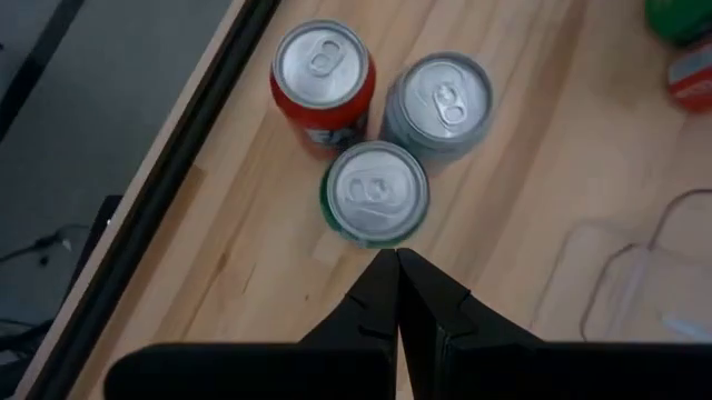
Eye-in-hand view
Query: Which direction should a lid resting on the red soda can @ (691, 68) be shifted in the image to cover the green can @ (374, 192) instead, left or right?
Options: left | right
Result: left
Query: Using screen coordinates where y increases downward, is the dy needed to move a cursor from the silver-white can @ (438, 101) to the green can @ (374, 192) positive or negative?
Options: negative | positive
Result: positive
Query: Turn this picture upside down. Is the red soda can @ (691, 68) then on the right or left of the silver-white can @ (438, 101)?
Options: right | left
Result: left
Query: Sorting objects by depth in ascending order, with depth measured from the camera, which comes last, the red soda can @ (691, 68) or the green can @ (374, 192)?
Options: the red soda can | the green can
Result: the red soda can
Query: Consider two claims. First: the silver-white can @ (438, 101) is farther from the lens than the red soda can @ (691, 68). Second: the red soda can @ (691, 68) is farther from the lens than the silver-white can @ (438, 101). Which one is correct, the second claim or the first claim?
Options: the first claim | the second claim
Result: the second claim
